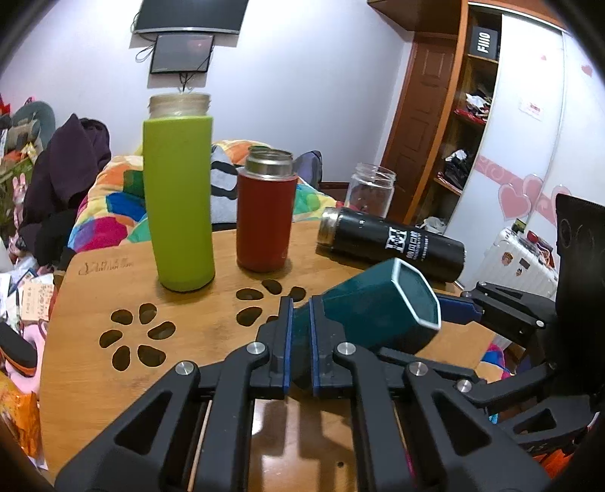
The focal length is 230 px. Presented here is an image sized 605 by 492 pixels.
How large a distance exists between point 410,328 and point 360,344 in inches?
1.10

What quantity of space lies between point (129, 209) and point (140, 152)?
1155 mm

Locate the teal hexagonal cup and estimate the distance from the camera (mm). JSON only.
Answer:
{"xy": [373, 314], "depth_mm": 105}

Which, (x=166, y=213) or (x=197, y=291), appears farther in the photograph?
(x=197, y=291)

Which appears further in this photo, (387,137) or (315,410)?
(387,137)

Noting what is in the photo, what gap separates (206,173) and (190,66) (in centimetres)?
153.4

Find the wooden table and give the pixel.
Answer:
(95, 299)

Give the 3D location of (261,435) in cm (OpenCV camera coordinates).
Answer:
(-2.8, 12.4, 11.2)

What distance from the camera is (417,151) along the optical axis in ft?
6.57

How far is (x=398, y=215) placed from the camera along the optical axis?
2328 mm

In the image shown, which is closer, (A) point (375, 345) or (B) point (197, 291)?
(A) point (375, 345)

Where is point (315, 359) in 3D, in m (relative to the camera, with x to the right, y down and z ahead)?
(0.005, 0.041, 0.076)

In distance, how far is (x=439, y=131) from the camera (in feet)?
3.83

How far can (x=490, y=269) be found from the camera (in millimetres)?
726

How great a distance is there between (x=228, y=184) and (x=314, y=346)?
506 mm

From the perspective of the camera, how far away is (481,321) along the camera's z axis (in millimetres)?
120

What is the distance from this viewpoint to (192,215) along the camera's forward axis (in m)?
0.18

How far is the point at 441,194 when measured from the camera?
1.56 m

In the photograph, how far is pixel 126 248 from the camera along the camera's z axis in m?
0.24
